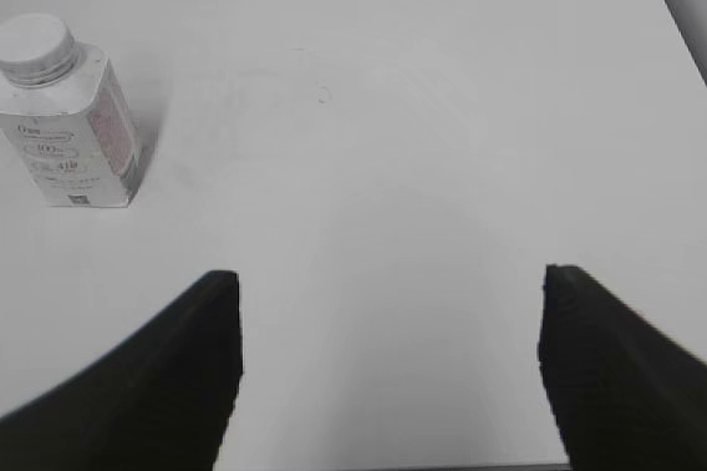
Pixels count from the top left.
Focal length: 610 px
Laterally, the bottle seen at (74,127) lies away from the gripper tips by 7 inches left.
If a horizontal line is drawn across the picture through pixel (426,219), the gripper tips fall below it.
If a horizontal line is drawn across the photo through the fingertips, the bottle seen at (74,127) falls above it.
